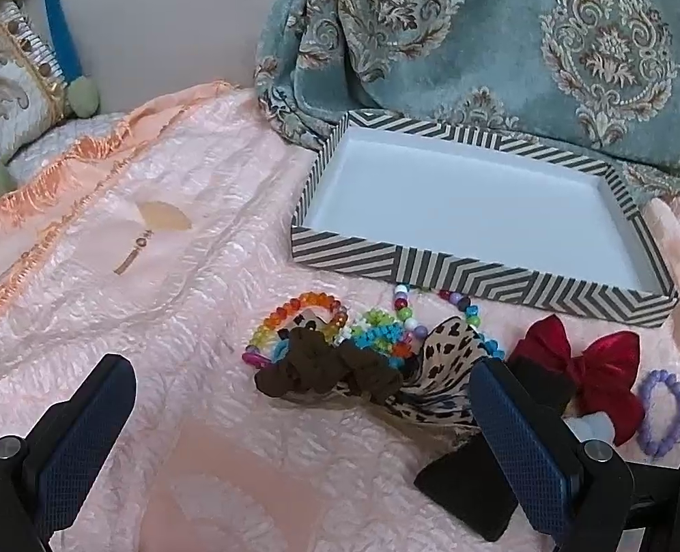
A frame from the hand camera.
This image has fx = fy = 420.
### The leopard-print bow at (445, 364) — depth?
About 24.1 cm from the camera.

### whats closer to the camera the brown scrunchie at (315, 378) or the point at (291, 168)
Looks like the brown scrunchie at (315, 378).

### What depth does the camera see the point at (156, 527) at?
It's 19.0 cm away.

### Answer this for the image: the point at (519, 415) closer to the camera than the point at (317, 404)? (yes/no)
yes

### hey which is further back, the point at (409, 95) or the point at (506, 296)
It would be the point at (409, 95).

### Tell me how far it is between the leopard-print bow at (445, 364) and the point at (156, 527).
Close to 19.2 cm.

### How far into the scene is the point at (5, 207), counting from the camera?
It's roughly 36.0 cm from the lens.

### What's the 3D distance the point at (317, 404) to the brown scrunchie at (315, 378)?
Approximately 3.9 cm.

